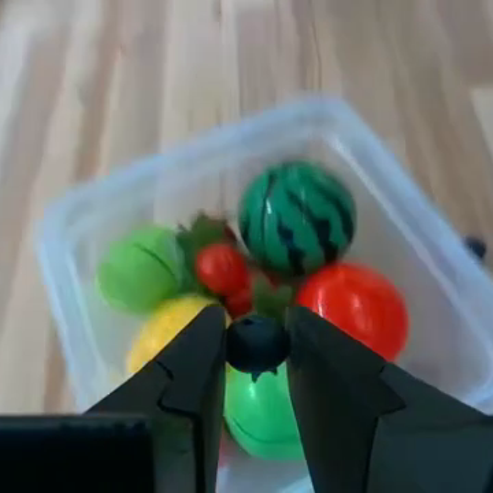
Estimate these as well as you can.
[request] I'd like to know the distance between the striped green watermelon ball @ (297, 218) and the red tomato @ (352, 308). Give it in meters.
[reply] It's about 0.049 m.
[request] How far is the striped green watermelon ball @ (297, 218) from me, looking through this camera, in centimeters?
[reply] It's 21.2 cm away.
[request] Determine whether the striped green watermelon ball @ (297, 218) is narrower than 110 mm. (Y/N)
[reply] Y.
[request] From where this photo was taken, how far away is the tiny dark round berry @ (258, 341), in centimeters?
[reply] It's about 10.2 cm away.
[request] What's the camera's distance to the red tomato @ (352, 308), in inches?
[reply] Close to 7.9 in.
